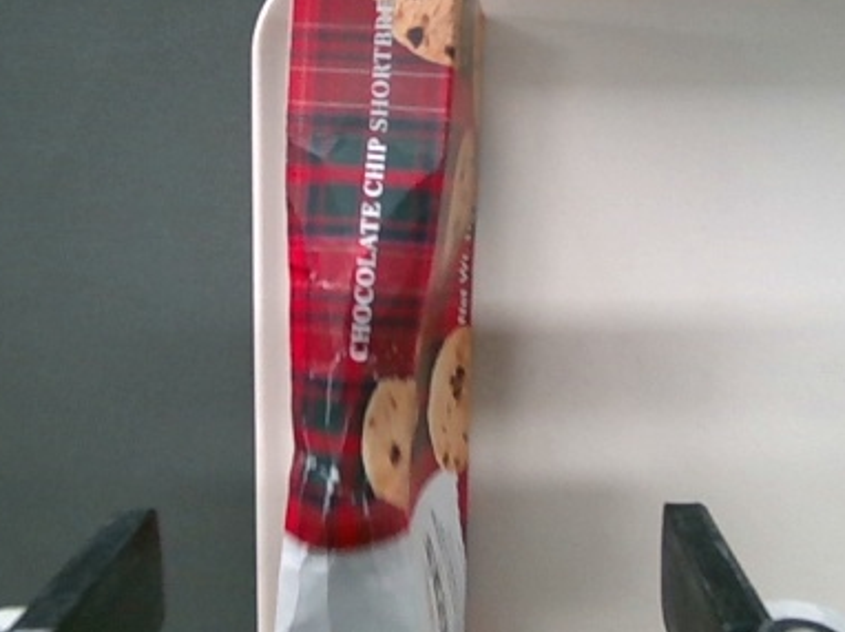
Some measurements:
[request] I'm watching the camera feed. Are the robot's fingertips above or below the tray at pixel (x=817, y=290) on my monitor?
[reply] Below
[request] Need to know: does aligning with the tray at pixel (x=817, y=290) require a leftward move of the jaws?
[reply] No
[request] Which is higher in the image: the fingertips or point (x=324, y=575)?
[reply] The fingertips
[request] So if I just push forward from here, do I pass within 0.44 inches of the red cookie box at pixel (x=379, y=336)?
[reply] No
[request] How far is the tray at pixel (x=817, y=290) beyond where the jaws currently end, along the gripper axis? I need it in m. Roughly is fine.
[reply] About 0.12 metres
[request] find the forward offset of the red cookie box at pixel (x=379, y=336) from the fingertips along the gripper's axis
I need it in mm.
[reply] About 39 millimetres
